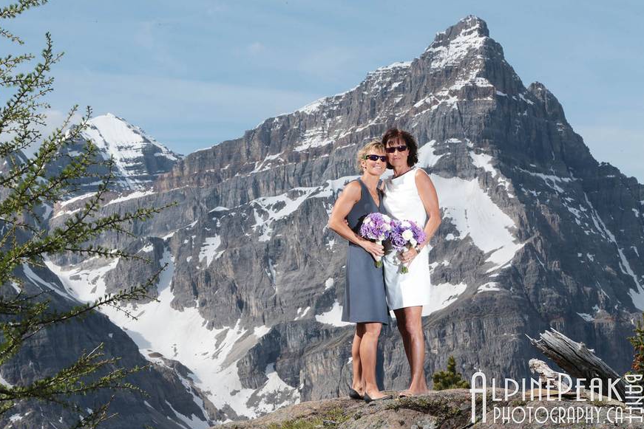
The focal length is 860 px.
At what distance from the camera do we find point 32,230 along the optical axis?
1316cm

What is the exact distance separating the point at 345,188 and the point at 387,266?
1570mm

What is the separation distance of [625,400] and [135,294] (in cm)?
814

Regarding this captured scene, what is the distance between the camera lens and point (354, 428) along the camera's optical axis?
44.4ft

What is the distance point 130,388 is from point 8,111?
4445mm

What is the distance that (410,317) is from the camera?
49.5 ft

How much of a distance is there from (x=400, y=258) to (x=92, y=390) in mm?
5775

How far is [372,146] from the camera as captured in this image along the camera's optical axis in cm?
1546

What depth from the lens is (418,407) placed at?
13.7 m

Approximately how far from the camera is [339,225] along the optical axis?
15.1 metres

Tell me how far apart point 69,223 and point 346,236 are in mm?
4964

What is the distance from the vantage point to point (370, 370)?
1541 centimetres

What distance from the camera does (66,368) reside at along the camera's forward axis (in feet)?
40.4

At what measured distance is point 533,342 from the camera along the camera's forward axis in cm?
1376

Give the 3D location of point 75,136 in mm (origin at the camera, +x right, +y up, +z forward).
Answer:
(-3644, 1146, 12658)

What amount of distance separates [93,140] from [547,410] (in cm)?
758

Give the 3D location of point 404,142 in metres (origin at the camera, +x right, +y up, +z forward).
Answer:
(1.49, 1.32, 15.57)

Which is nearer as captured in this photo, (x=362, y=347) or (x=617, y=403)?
(x=617, y=403)

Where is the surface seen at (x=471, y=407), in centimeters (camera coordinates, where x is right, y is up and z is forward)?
(231, -298, 1326)

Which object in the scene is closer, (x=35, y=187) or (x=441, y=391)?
(x=35, y=187)

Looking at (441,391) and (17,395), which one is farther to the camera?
(441,391)
